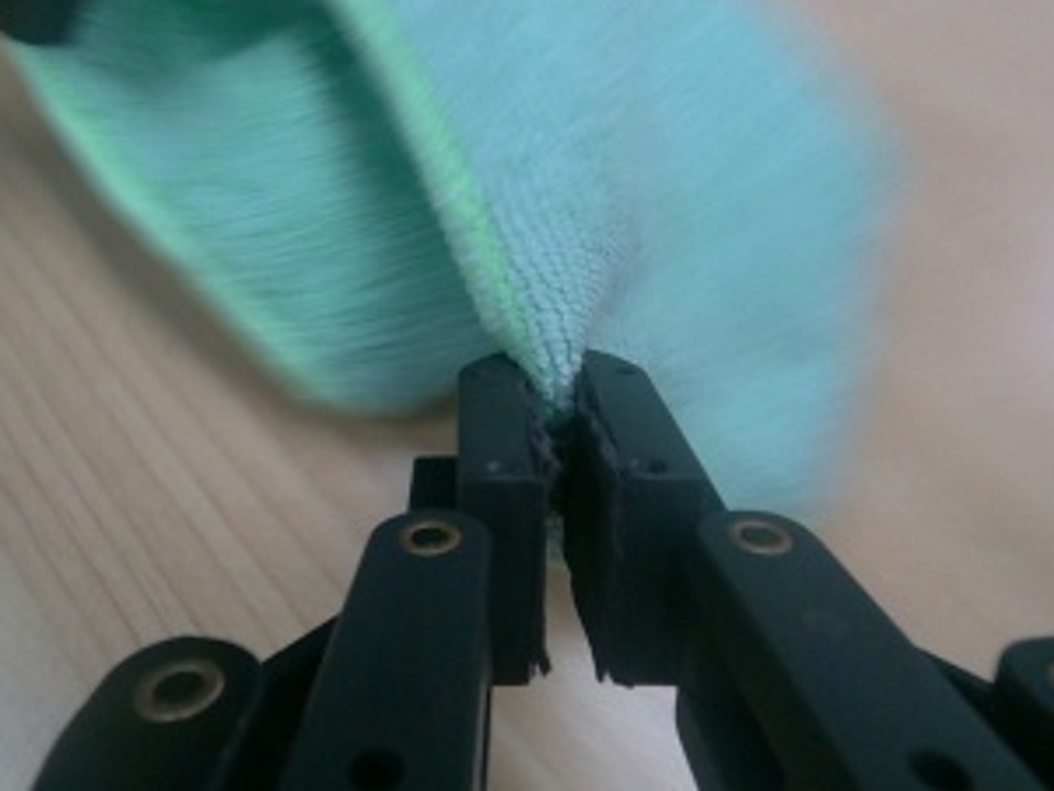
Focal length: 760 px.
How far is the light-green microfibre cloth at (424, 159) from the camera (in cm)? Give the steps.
Actual size ≈ 19.7 cm
Edges: (20, 60), (874, 270)
Apparent size = √((874 - 20)² + (270 - 60)²) = 879 px
Depth = focal length × actual size / apparent size = 760 × 19.7 / 879 = 17.0 cm
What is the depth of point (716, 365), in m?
0.17
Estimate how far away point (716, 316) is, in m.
0.18
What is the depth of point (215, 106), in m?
0.16
